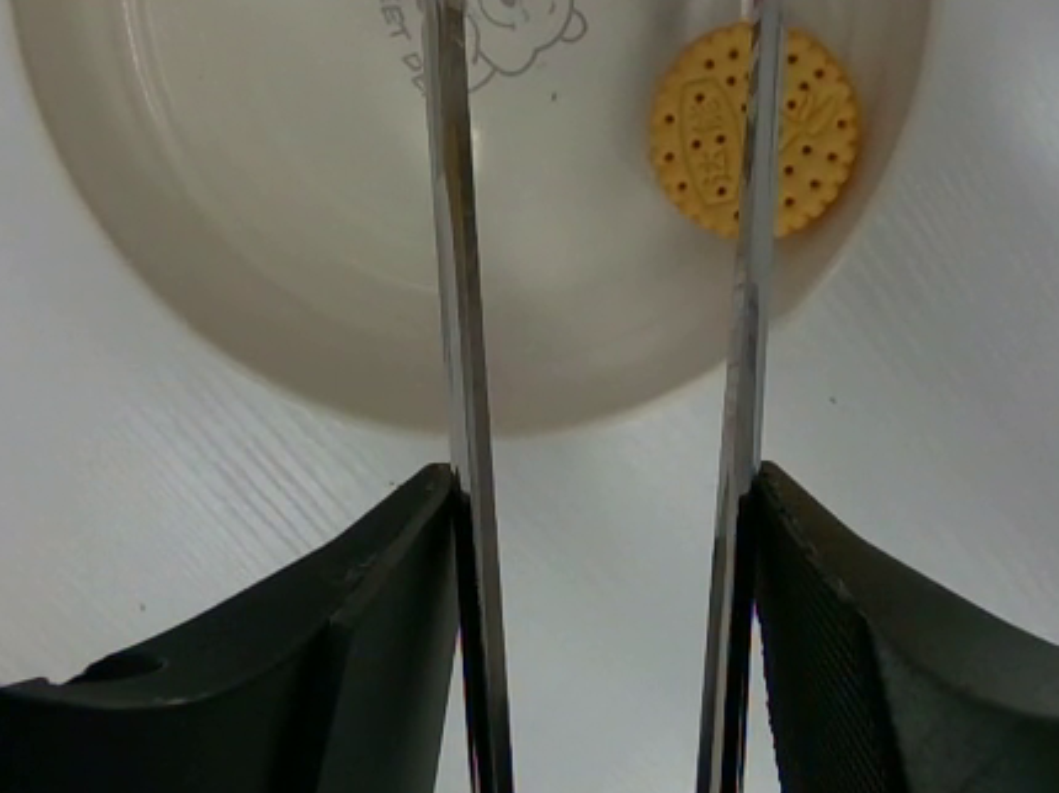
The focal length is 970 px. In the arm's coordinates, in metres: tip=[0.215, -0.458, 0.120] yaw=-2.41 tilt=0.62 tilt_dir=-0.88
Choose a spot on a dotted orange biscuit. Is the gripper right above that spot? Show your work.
Dotted orange biscuit: pixel (698, 104)
Where the gripper would land: (593, 348)
Offset right in the image ~ 0.024 m
Offset up in the image ~ 0.058 m
Image right, in the arm's axes = (cos(yaw), sin(yaw)) = (cos(-2.41), sin(-2.41)) = (-0.744, -0.668)
Image up, in the arm's axes = (-sin(yaw), cos(yaw)) = (0.668, -0.744)
Move = offset right * image right + offset up * image up = 0.024 * (-0.744, -0.668) + 0.058 * (0.668, -0.744) = (0.021, -0.059) m
Target = tip + move = (0.215, -0.458) + (0.021, -0.059) = (0.236, -0.517) m
Length of the move = sqrt(0.021**2 + (-0.059)**2) = 0.063 m
Lined up (within 0.02 m)? 0.063 >= 0.02, so no
